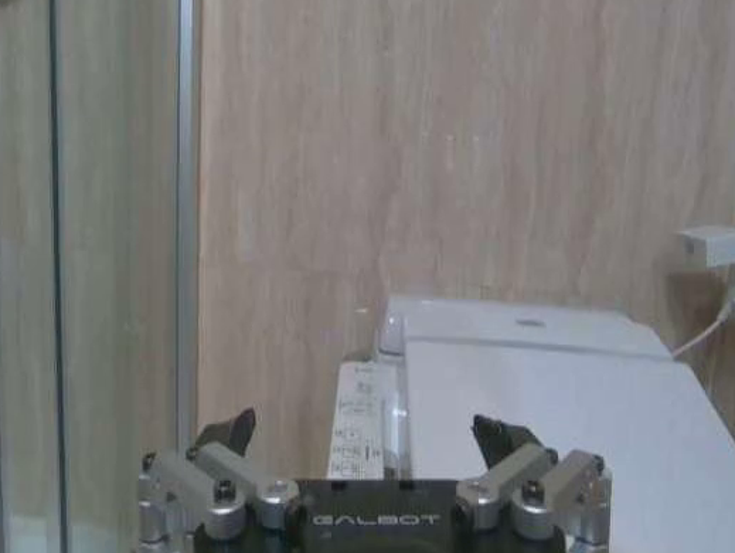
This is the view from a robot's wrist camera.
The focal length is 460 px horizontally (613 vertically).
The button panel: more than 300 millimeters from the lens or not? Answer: Yes
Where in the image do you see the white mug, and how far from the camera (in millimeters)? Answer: No white mug visible
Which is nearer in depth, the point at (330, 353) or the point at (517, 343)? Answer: point at (517, 343)
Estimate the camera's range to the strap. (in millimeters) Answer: Not found
